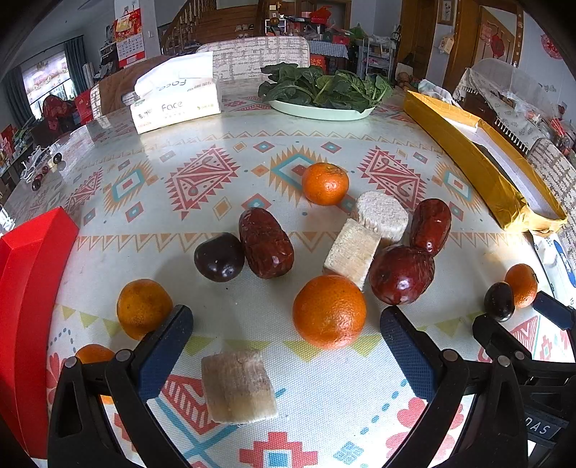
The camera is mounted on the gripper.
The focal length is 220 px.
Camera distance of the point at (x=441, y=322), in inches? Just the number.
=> 4.2
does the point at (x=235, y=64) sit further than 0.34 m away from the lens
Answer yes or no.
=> Yes
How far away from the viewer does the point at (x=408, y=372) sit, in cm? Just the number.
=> 7.1
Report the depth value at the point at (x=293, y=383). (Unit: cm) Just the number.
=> 9.2
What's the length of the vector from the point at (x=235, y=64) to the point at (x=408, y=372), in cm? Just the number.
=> 86.2
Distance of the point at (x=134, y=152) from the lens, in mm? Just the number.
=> 229
